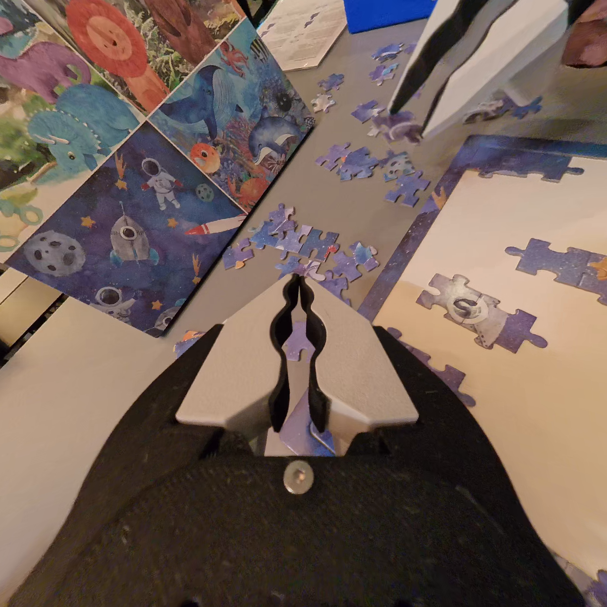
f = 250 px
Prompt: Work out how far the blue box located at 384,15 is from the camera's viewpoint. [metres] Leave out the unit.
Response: 0.354

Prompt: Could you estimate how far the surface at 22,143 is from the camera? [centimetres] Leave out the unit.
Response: 17.2

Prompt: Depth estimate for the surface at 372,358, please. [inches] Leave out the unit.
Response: 3.2

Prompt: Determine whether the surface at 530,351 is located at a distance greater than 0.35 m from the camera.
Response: No

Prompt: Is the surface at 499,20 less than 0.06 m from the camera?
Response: No

